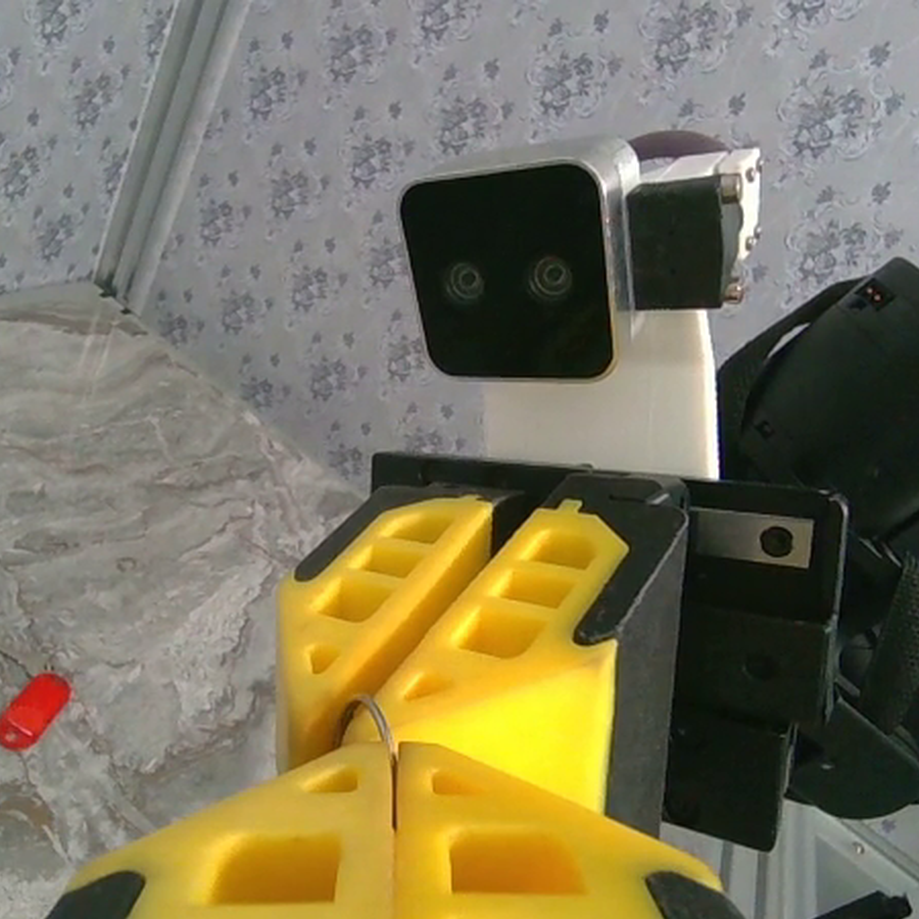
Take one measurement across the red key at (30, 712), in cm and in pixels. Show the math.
Actual size ≈ 4.5 cm
Endpoints: (3, 747), (59, 676)
Size in pixels = √((59 − 3)² + (747 − 676)²) = 90 px
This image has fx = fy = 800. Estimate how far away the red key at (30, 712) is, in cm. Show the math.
Depth = focal length × actual size ÷ size in pixels = 800 × 4.5 ÷ 90 = 40.0 cm
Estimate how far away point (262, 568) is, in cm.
58.3
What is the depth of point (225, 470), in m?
0.649
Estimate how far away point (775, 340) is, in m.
0.224
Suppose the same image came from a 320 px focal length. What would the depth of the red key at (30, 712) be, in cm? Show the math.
Depth = focal length × actual size ÷ size in pixels = 320 × 4.5 ÷ 90 = 16.0 cm
